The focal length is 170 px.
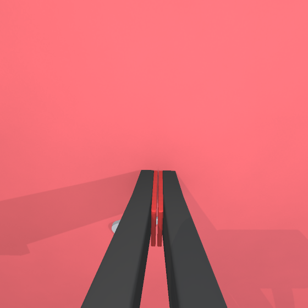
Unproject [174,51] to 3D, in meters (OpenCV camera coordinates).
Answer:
(0.009, -0.046, 0.077)

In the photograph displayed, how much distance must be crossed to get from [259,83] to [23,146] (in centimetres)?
13.0

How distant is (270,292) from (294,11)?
222mm

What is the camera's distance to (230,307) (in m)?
0.180

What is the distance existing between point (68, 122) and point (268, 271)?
0.197m

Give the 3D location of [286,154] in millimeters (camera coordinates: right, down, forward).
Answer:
(77, 0, 100)

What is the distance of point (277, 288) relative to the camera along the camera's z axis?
0.162m

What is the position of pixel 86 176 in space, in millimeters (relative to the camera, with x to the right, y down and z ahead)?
(-42, 14, 108)

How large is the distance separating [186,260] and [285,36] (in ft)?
0.321

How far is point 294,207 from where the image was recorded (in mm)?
117

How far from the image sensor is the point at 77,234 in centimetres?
13.2

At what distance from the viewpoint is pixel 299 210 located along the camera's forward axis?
0.119 metres

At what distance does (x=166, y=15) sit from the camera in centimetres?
7.1

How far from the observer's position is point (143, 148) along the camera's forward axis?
0.099m

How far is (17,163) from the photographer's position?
10.4 centimetres

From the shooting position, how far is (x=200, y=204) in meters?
0.117
